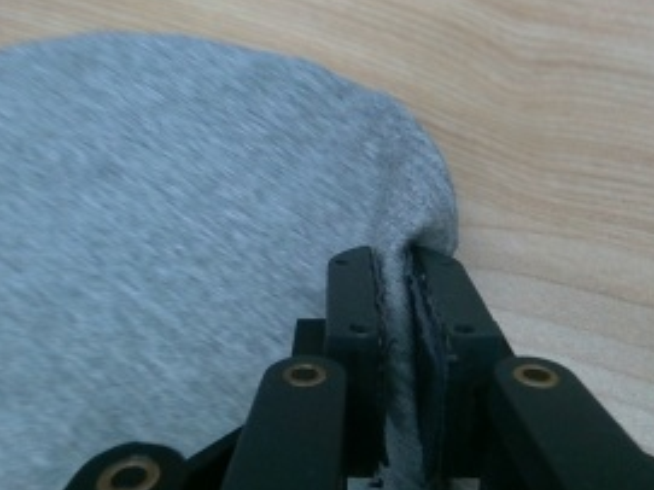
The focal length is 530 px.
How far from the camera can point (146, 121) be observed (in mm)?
140

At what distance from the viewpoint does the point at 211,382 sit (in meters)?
0.094

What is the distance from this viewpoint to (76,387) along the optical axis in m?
0.115

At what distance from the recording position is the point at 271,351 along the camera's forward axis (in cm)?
9.6

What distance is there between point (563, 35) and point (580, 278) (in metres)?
0.072

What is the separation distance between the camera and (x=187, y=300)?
0.121 m

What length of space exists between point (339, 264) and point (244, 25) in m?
0.096

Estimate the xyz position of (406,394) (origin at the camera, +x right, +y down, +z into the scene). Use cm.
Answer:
(1.3, 2.5, 8.7)

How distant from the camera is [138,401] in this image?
0.355ft

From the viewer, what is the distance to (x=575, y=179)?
0.420 ft

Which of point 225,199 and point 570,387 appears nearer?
point 570,387

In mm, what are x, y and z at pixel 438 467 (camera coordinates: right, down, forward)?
(17, 33, 76)

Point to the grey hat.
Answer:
(136, 247)

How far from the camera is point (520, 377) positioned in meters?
0.067

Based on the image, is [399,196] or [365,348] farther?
[399,196]

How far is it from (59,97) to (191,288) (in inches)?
2.68

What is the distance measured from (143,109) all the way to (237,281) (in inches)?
2.19

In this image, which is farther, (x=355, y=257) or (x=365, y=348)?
(x=355, y=257)
